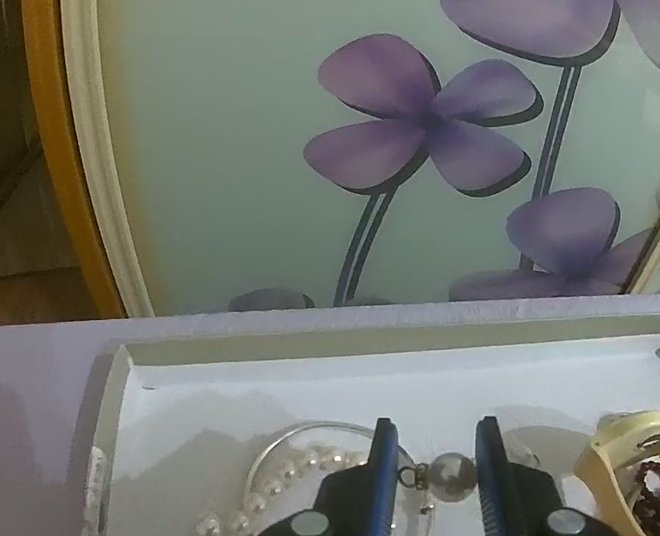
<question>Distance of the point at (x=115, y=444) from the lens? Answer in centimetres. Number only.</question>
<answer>16.2</answer>
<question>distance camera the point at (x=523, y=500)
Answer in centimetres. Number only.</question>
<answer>7.6</answer>
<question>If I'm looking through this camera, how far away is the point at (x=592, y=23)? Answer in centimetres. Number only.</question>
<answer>43.2</answer>
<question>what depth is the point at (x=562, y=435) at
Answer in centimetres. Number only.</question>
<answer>18.0</answer>
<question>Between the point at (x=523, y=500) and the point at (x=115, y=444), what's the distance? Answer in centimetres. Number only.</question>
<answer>15.0</answer>
